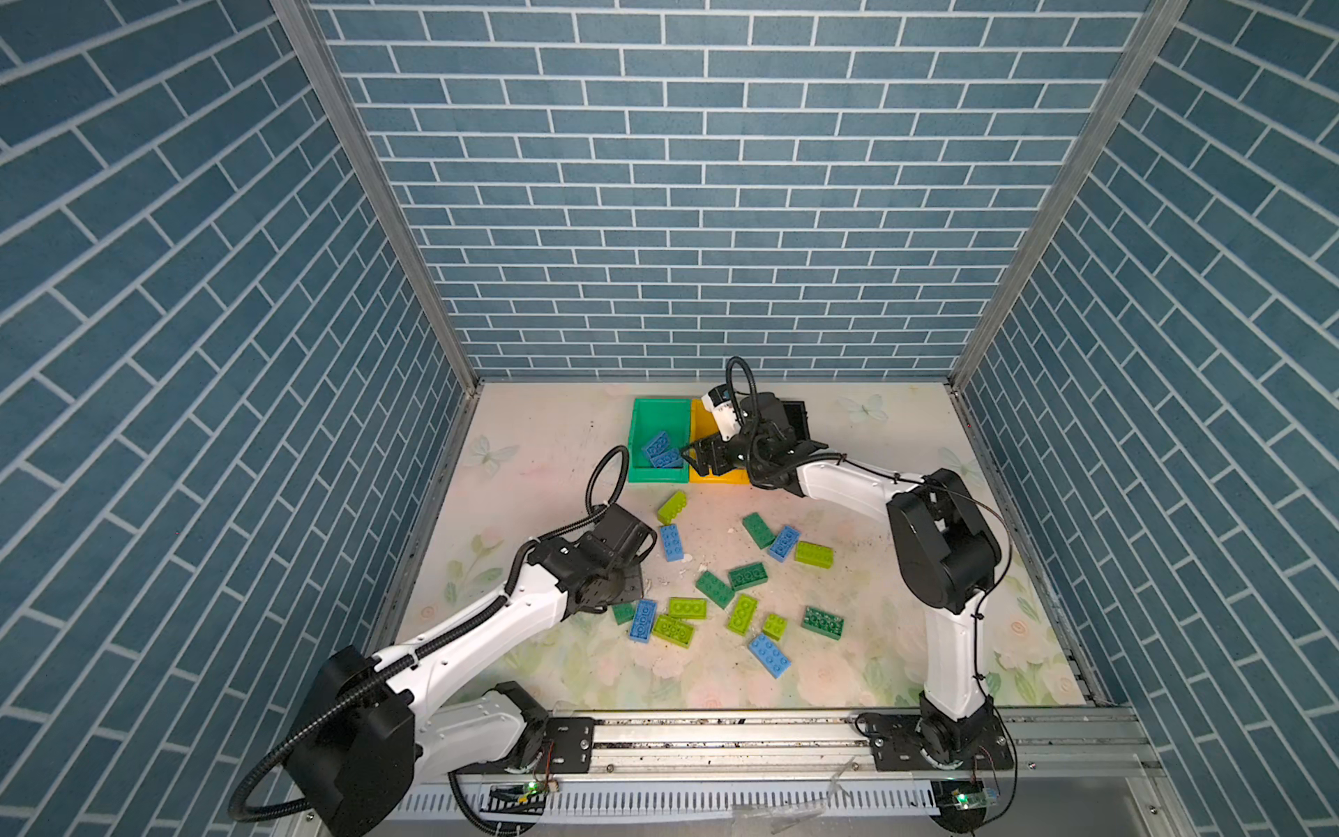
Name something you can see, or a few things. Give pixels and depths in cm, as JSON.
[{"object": "small lime lego brick", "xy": [775, 626], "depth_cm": 85.3}]
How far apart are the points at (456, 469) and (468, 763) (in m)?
0.631
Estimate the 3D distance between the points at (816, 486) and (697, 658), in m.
0.365
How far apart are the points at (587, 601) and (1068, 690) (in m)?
0.776
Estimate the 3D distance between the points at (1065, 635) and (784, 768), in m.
0.572
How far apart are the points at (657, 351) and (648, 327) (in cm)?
7.2
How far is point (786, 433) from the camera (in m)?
0.779
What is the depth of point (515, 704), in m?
0.653
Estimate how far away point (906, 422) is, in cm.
117.7
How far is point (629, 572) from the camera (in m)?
0.755
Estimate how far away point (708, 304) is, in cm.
110.2
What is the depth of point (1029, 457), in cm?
102.0
